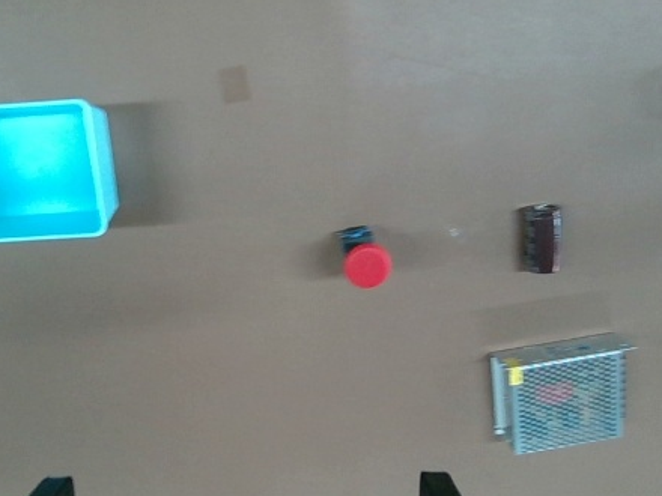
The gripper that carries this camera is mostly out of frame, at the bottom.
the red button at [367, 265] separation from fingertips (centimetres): 35.4
